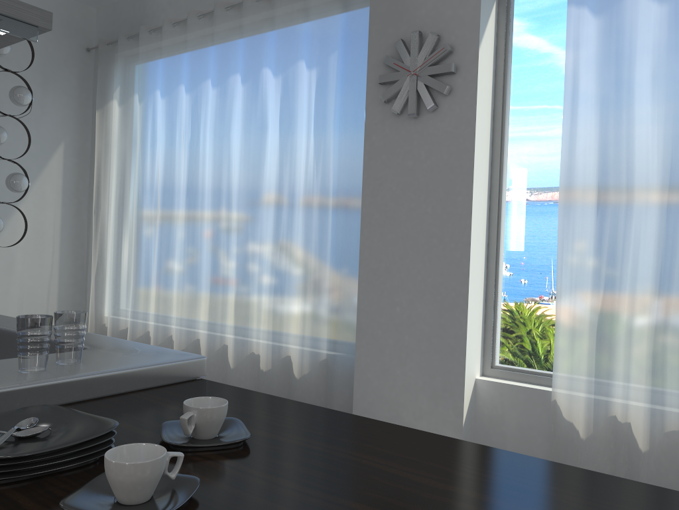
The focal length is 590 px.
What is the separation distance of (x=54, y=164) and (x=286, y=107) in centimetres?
266

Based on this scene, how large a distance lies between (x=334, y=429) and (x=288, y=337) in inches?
122

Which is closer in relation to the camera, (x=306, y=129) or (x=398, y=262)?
(x=398, y=262)

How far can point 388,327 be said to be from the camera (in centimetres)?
360

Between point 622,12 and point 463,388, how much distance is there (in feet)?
6.97

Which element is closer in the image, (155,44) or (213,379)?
(213,379)

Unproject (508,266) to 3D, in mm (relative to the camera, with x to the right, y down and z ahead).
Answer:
(995, 68, 3453)

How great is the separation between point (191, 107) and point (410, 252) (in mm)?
2377

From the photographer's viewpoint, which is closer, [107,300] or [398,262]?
[398,262]

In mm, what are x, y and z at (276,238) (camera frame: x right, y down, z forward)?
(-450, -117, 4221)

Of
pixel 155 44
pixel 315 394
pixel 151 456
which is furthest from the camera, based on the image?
pixel 155 44

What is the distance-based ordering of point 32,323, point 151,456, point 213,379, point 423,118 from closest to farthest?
point 151,456 → point 32,323 → point 423,118 → point 213,379

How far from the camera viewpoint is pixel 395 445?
1052 millimetres

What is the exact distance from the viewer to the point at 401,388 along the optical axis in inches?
139

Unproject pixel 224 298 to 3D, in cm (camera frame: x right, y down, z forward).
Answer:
(-90, 34, 460)

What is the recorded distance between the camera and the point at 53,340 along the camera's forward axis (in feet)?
5.65

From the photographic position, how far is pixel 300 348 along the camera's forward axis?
405 cm

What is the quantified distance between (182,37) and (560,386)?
4021 mm

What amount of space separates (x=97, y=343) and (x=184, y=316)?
3.21m

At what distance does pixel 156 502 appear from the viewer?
754mm

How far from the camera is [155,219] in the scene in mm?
5110

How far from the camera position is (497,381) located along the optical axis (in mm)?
3360

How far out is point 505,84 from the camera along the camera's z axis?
11.4ft
